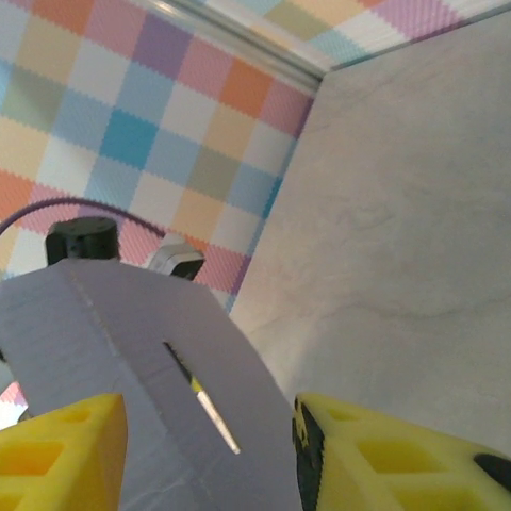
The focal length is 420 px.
Along the tool's pointing axis, how far past the tip is the paper box located at x=82, y=329?

approximately 5.5 cm

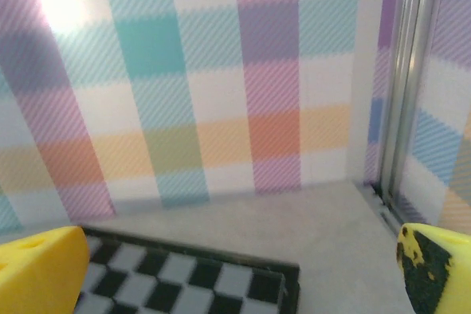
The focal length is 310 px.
Along the tool's pointing axis, how far past the tip is the checkerboard located at x=132, y=278?

approximately 21.1 cm

